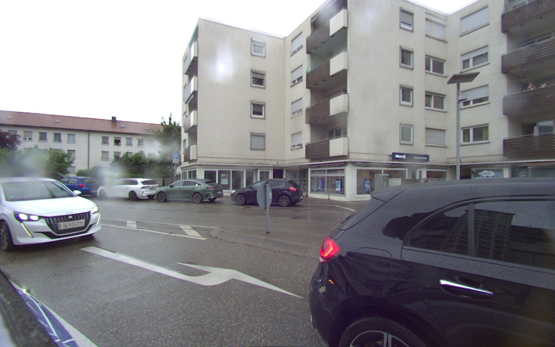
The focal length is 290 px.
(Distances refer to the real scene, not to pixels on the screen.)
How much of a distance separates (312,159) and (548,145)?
47.5 feet

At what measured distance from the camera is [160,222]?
9308 mm

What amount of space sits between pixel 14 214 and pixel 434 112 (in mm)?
25037

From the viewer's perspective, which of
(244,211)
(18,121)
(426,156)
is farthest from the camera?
(18,121)

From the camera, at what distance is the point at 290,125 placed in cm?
2605

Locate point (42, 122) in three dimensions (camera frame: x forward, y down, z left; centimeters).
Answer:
(4817, -809, 3852)

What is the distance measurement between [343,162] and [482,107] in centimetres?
1133

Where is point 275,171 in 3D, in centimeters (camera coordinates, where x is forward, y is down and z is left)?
(2817, -10, -18)

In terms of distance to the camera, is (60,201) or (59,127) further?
(59,127)

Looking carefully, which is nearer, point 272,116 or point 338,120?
point 338,120

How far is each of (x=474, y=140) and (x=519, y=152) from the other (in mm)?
3218

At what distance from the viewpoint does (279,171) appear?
98.3 ft

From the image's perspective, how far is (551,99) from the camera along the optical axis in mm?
17748

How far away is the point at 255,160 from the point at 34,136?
42.2 meters

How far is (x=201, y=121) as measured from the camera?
929 inches

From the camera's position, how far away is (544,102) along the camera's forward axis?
57.2ft

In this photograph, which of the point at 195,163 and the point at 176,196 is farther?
the point at 195,163

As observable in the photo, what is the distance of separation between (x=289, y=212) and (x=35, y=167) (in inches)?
1262

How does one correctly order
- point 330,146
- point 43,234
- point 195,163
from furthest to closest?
point 195,163
point 330,146
point 43,234

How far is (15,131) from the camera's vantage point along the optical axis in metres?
45.1

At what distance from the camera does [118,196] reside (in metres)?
19.6

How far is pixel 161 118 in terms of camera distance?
37.7 m

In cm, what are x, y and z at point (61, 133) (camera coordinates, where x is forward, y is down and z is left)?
(4793, -632, 3516)
